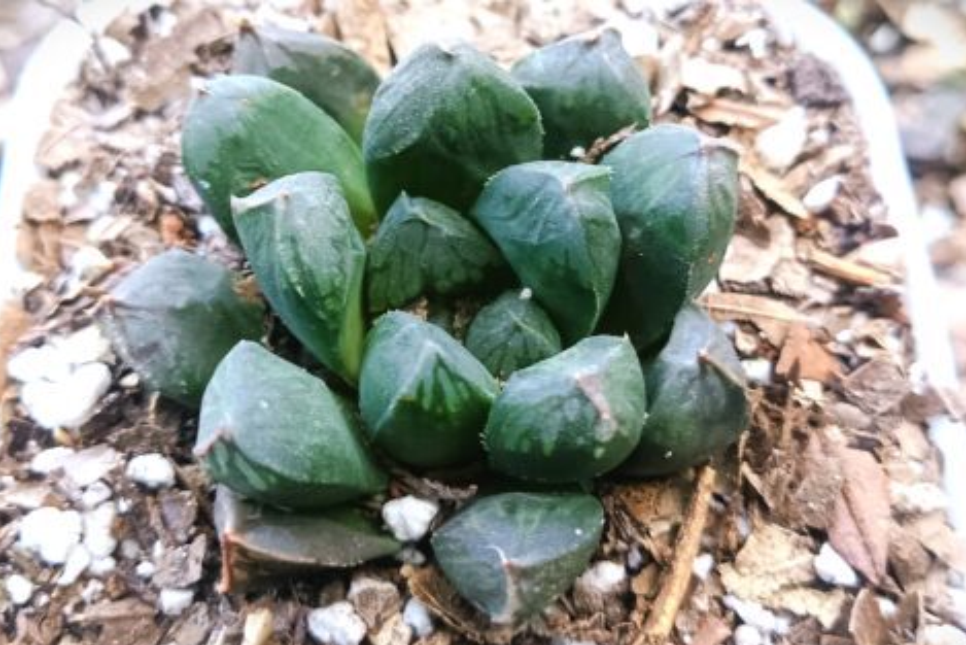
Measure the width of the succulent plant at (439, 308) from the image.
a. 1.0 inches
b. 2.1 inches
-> b
